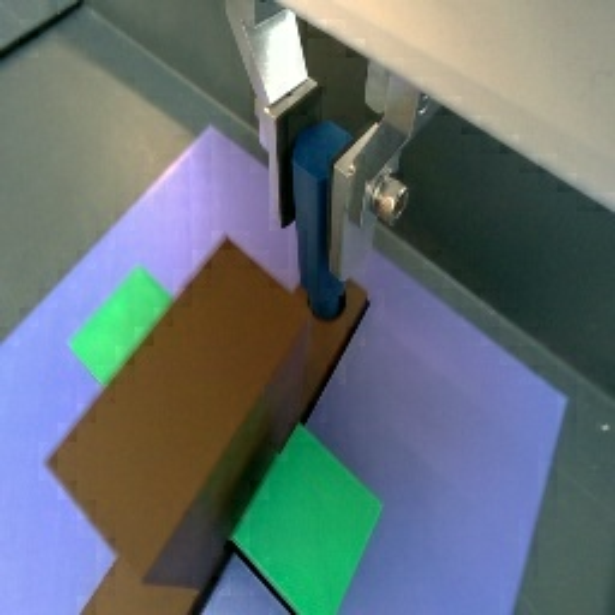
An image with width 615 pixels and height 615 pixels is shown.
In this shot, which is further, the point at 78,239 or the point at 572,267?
the point at 78,239

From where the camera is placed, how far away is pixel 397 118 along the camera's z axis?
0.104 meters

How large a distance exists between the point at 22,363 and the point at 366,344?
0.160m

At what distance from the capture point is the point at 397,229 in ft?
0.915

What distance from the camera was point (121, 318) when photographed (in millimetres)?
123

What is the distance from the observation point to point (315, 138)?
0.426 feet

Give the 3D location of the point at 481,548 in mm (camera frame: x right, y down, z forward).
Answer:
(74, 75, 153)

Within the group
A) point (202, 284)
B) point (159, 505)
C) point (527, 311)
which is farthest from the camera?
point (527, 311)

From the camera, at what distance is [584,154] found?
59 millimetres

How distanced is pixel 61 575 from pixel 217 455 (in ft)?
0.345

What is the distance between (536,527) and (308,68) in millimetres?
260

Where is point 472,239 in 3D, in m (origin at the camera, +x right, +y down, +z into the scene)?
(0.115, -0.034, 0.250)

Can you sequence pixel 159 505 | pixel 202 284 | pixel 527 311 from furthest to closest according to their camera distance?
1. pixel 527 311
2. pixel 202 284
3. pixel 159 505

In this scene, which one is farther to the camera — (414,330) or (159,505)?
(414,330)

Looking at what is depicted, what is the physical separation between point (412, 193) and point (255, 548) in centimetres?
21.2

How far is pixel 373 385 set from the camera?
0.177 metres

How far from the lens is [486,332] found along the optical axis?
25.4cm

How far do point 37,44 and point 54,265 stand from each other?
0.636 feet

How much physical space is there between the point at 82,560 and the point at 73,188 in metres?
0.213

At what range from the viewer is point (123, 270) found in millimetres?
192

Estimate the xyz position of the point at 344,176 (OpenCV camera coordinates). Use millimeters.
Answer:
(13, -29, 110)

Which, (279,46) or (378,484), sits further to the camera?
(378,484)

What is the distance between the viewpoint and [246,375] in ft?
0.301
